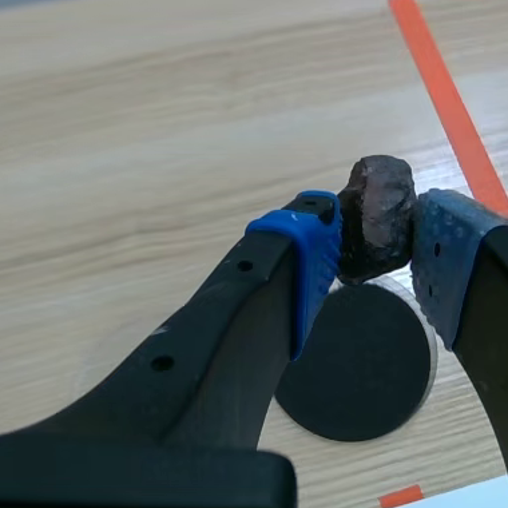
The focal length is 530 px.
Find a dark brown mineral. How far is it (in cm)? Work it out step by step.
Location: (377, 217)
Edges: (377, 155), (377, 276)
Apparent size = 276 - 155 = 121 px
Real size: about 3.2 cm
Depth = focal length * real size / apparent size = 530 * 3.2 / 121 = 14.0 cm
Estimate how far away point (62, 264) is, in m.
0.295
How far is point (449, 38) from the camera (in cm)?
36.6
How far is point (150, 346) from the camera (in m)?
0.082
